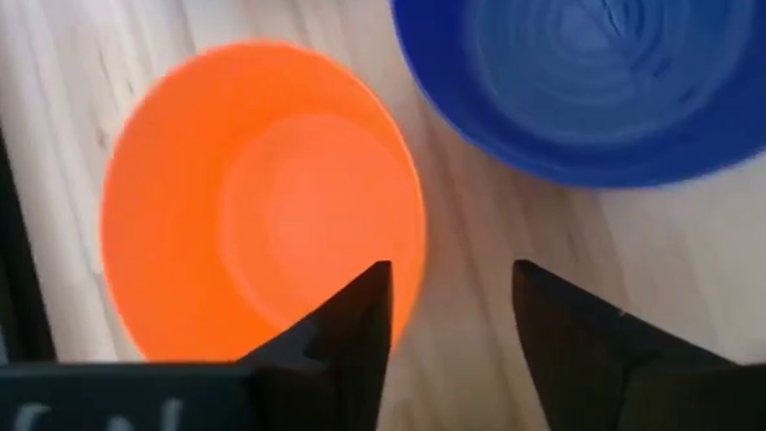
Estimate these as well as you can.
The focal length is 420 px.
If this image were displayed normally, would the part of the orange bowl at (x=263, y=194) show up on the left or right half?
left
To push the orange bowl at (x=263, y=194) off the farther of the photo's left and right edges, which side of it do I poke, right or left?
left
